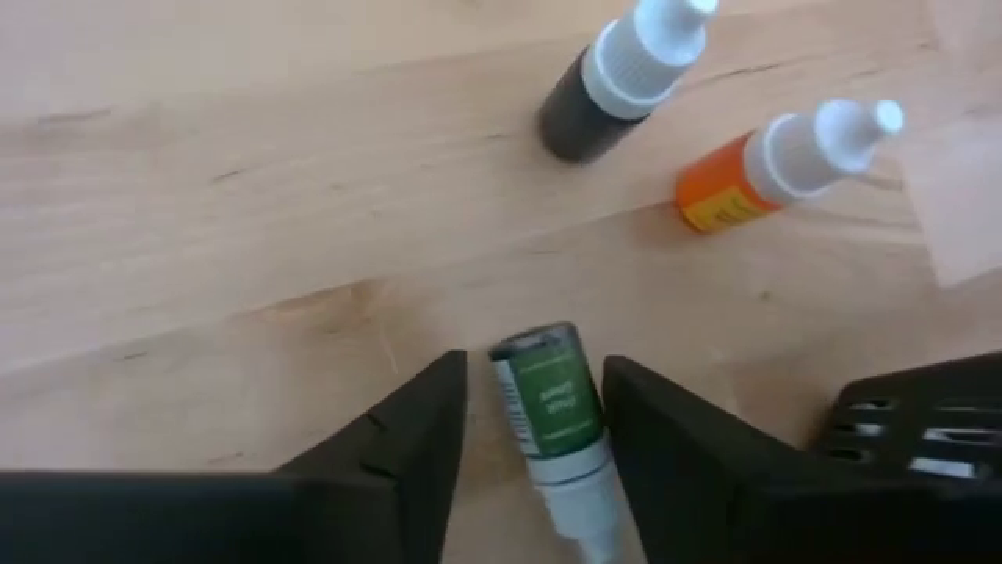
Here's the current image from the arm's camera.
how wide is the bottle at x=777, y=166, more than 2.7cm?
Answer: no
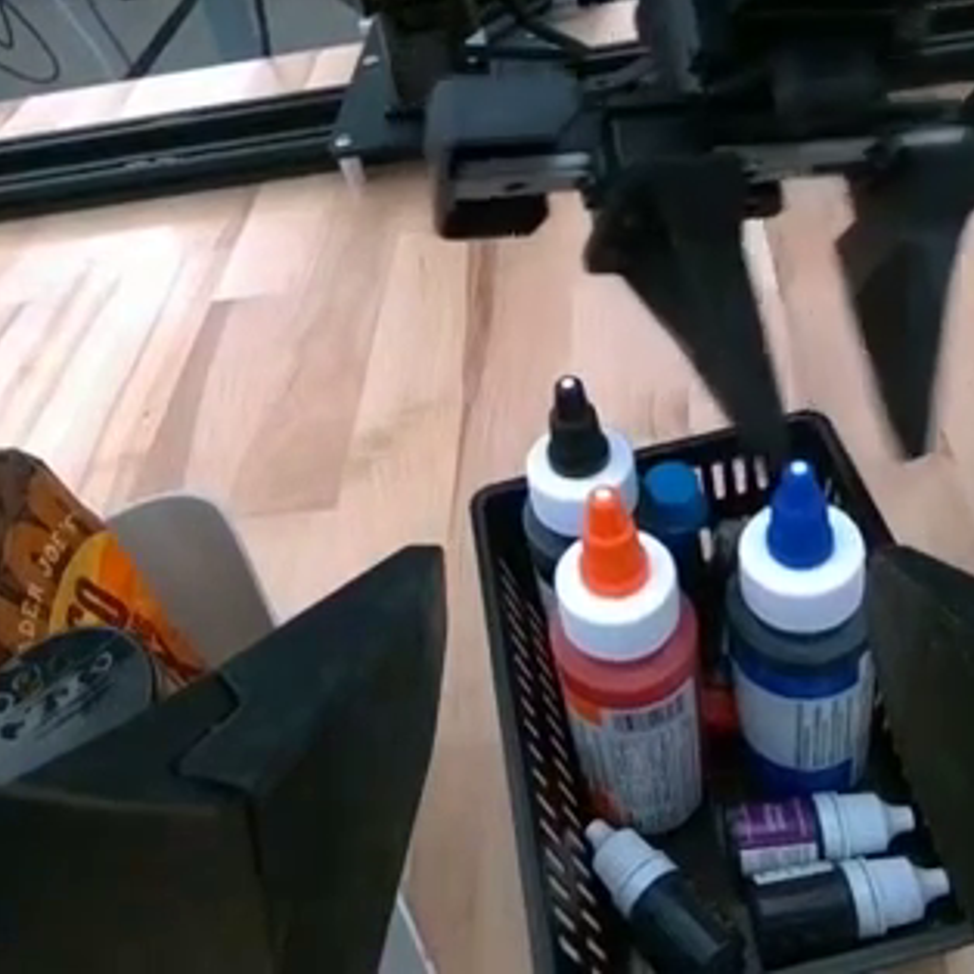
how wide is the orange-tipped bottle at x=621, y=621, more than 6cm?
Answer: no
